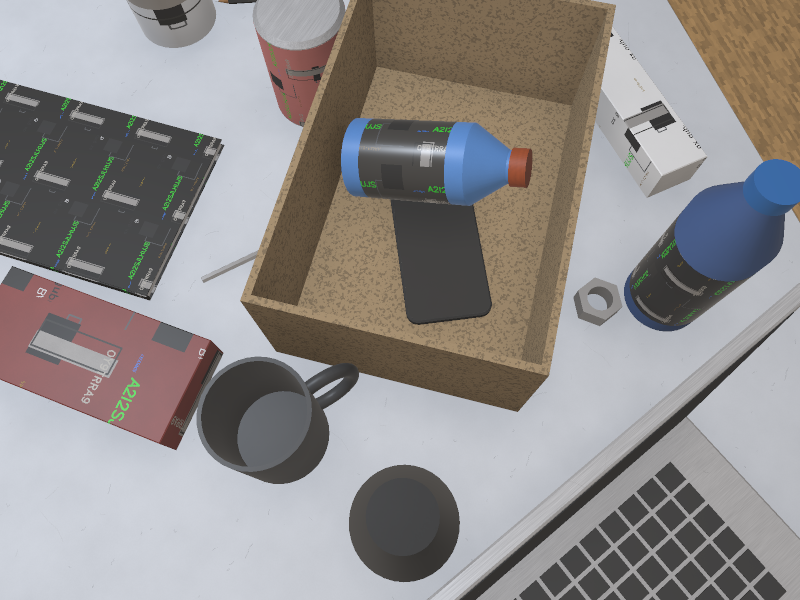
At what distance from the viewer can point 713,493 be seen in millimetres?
469

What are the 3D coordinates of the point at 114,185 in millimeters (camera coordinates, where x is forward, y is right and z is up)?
(569, -253, 102)

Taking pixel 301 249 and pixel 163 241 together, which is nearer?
pixel 301 249

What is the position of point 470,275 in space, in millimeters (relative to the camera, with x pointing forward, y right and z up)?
(533, 59, 20)

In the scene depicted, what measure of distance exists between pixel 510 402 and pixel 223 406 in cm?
20.9

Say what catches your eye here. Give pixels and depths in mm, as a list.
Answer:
- mug [269, 417]: 501 mm
- bottle [429, 161]: 489 mm

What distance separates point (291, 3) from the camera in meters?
0.509

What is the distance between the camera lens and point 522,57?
1.835 feet

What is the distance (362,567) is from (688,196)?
0.415 meters

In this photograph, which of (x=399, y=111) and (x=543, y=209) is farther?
(x=399, y=111)

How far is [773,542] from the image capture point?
457 mm

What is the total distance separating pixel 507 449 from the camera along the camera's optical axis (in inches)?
19.45

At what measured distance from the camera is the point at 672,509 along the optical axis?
0.465m

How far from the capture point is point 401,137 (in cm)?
49.8

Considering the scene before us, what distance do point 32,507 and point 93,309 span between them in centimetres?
15.5

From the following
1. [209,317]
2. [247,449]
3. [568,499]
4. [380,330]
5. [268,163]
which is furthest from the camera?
[268,163]

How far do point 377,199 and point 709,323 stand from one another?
0.298m

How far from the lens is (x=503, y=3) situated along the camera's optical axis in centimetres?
51.1
